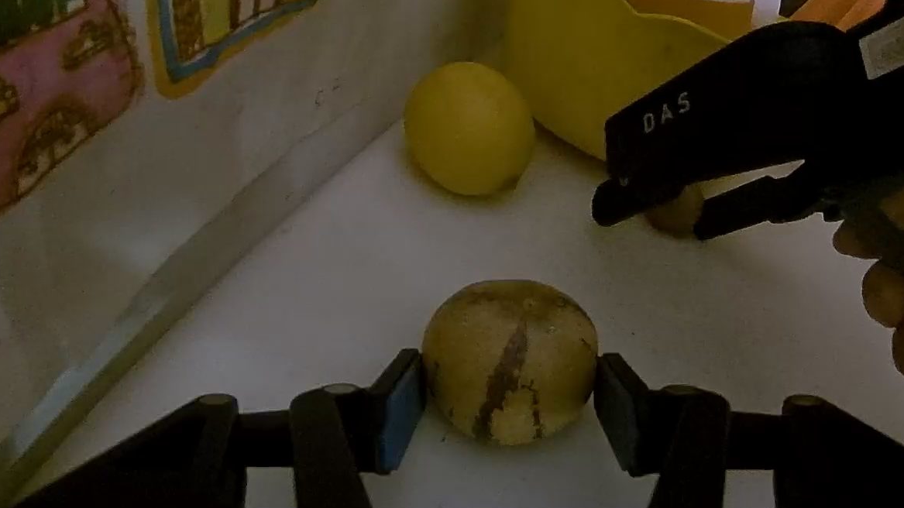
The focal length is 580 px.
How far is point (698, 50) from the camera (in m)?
0.218
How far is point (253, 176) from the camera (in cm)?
16.7
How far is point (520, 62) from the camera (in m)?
0.286
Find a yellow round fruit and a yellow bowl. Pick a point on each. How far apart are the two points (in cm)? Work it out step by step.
Yellow round fruit: at (467, 121), depth ≈ 22.7 cm
Yellow bowl: at (583, 54), depth ≈ 24.9 cm
Difference in the image plane ≈ 6.1 cm
Depth difference = 24.9 − 22.7 = 2.2 cm
Total distance = √(difference in the image plane² + depth difference²) = √(6.1² + 2.2²) = 6.5 cm
